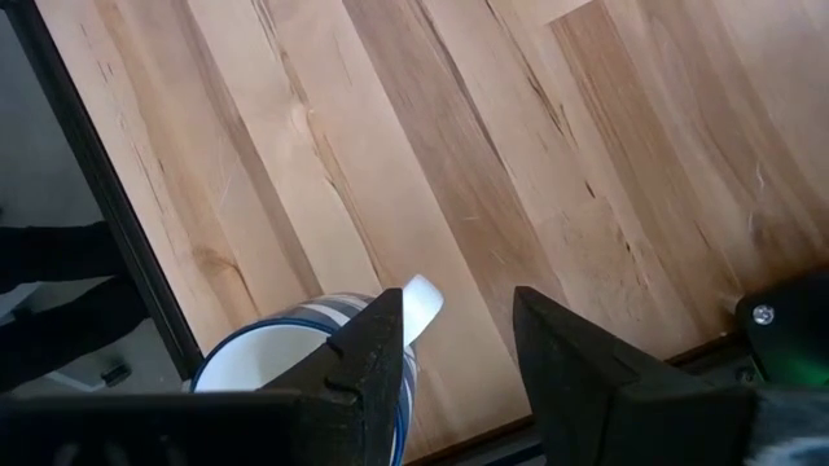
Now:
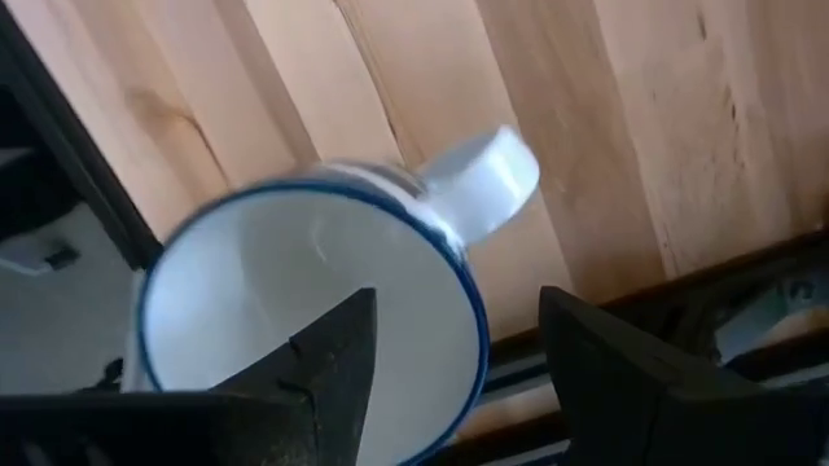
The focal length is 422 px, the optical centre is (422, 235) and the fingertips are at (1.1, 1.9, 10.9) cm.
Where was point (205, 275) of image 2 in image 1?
[231, 376]
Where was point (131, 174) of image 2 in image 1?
[190, 305]
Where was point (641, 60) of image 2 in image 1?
[551, 215]
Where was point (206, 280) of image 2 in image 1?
[232, 380]
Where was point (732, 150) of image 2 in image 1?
[634, 276]
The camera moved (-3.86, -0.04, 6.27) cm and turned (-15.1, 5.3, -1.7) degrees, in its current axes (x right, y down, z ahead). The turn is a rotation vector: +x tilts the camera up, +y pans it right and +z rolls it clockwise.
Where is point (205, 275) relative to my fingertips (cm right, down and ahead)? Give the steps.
In image 1: (231, 376)
Lens distortion: small, but there's too little parallax to triangulate reliably
Depth ≈ 10.7 cm
Right of the camera = (x − centre x) × depth / focal length = (205 − 422) × 10.7 / 422 = -5.5 cm
Down from the camera = (y − centre y) × depth / focal length = (275 − 235) × 10.7 / 422 = 1.0 cm
Offset = (right, down, depth) − fingertips = (-5.5, 1.0, 10.7) − (1.1, 1.9, 10.9) = (-6.6, -0.9, -0.2) cm
Would the fingertips close on that exact spot? no
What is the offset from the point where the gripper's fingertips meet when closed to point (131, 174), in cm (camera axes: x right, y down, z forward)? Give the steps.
In image 1: (190, 305)
Lens distortion: small, but there's too little parallax to triangulate reliably
Depth ≈ 19.8 cm
Right of the camera ≈ -13.8 cm
Down from the camera ≈ -2.9 cm
Offset = (right, down, depth) − fingertips = (-13.8, -2.9, 19.8) − (1.1, 1.9, 10.9) = (-14.9, -4.8, 8.9) cm
Would the fingertips close on that exact spot? no
